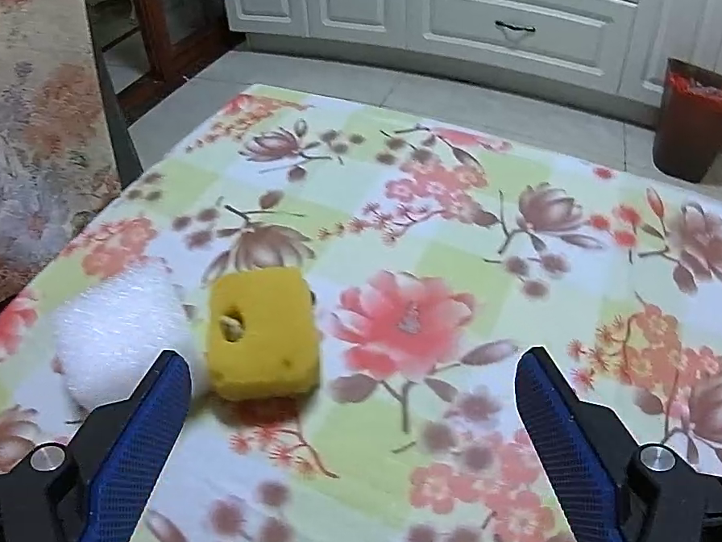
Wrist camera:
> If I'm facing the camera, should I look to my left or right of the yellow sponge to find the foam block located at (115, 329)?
right
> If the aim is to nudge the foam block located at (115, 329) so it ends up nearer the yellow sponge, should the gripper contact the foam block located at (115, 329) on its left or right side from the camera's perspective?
left
